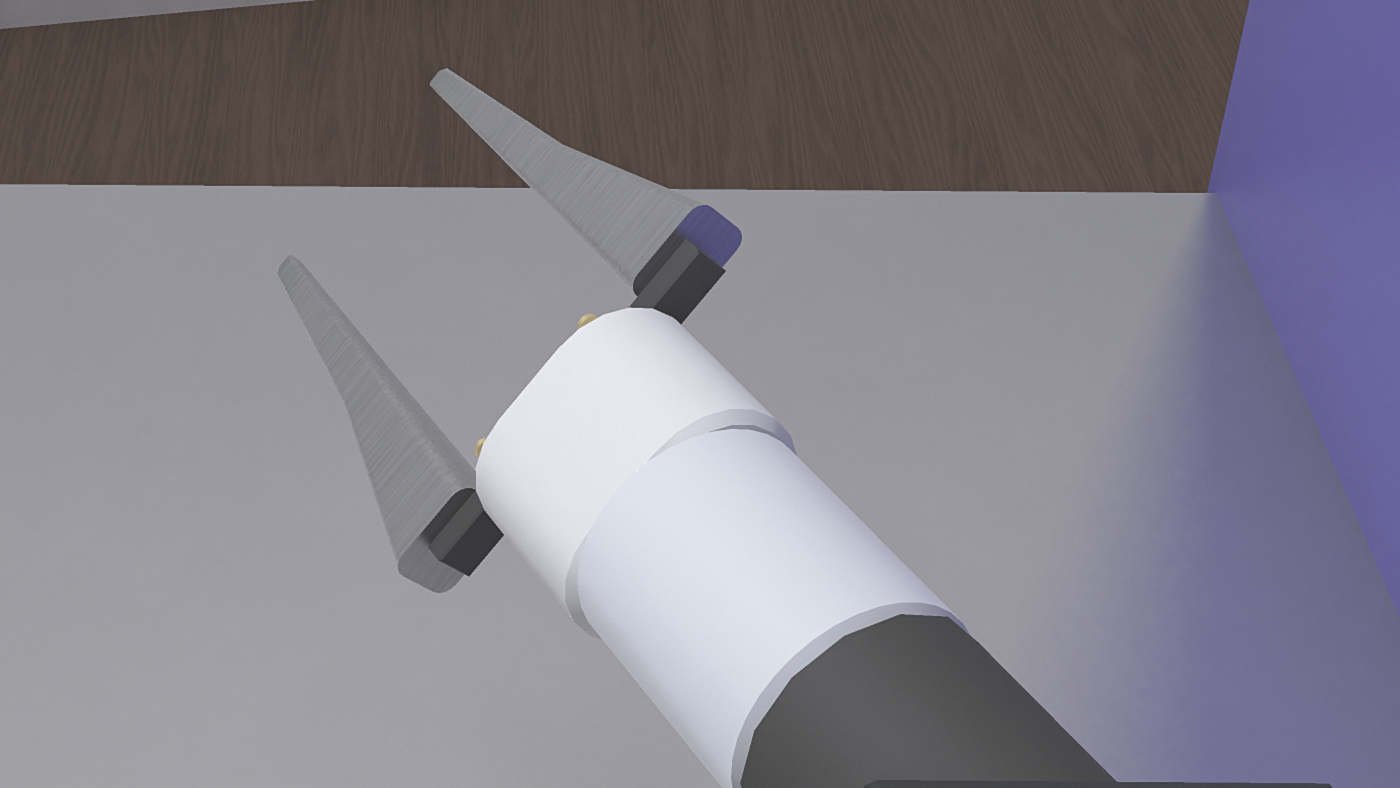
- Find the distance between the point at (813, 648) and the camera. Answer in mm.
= 428
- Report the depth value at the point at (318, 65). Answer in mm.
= 2789
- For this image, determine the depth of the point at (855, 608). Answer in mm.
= 432
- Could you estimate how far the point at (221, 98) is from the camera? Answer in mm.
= 2721
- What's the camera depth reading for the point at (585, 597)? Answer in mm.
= 476
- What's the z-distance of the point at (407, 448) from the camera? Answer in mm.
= 541
